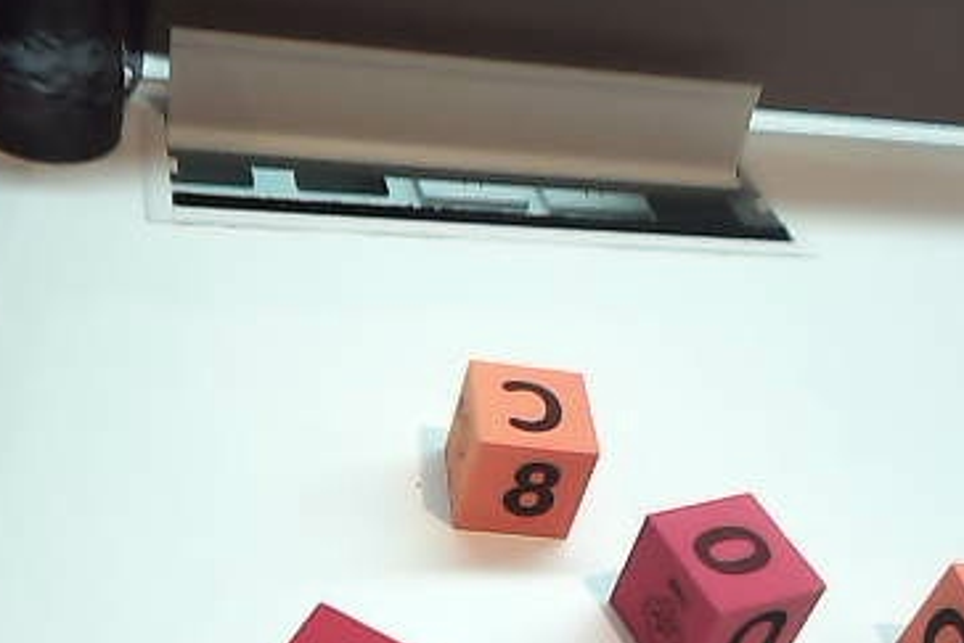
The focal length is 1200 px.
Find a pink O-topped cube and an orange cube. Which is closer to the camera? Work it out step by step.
Pink O-topped cube: at (719, 594), depth ≈ 42.8 cm
Orange cube: at (523, 437), depth ≈ 47.1 cm
Compare the depths: 42.8 < 47.1
Answer: pink O-topped cube
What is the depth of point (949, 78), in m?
0.817
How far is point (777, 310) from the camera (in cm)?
67.7
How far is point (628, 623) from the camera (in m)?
0.472
